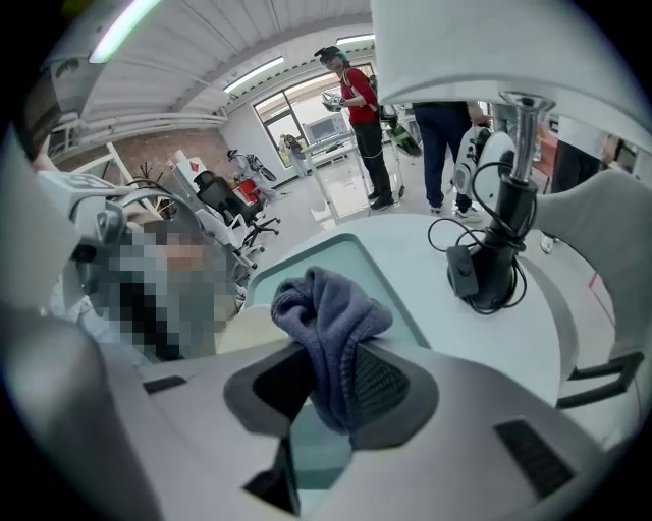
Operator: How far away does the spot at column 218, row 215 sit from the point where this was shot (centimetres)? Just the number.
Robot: 162.5
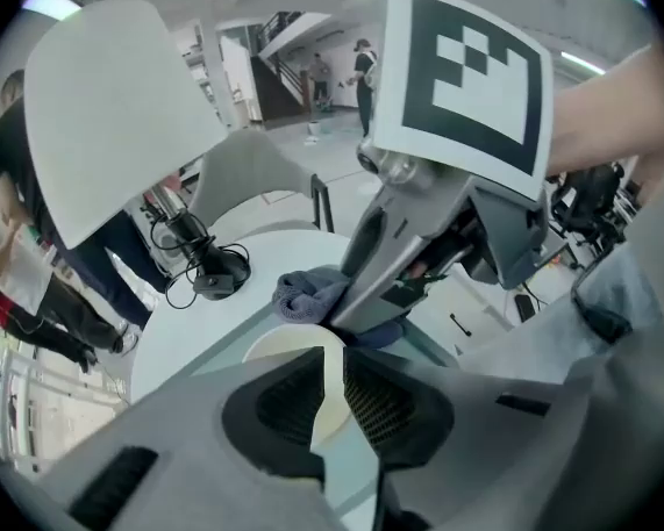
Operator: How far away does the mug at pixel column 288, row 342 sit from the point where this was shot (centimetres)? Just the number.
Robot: 11.2
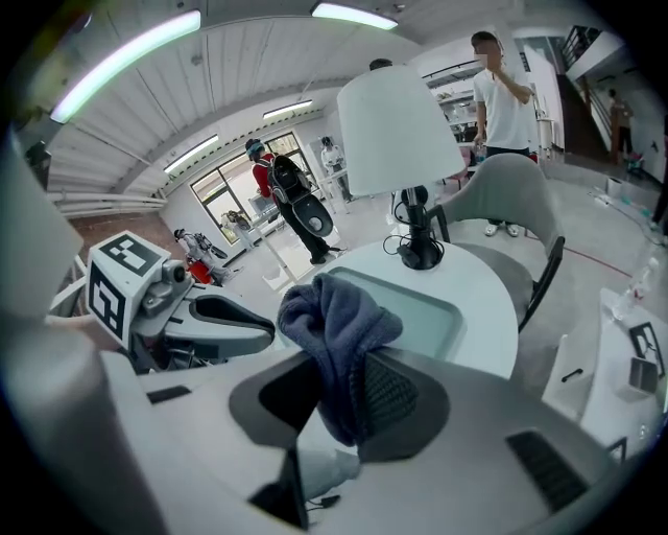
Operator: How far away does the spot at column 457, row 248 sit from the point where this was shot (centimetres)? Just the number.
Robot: 31.8
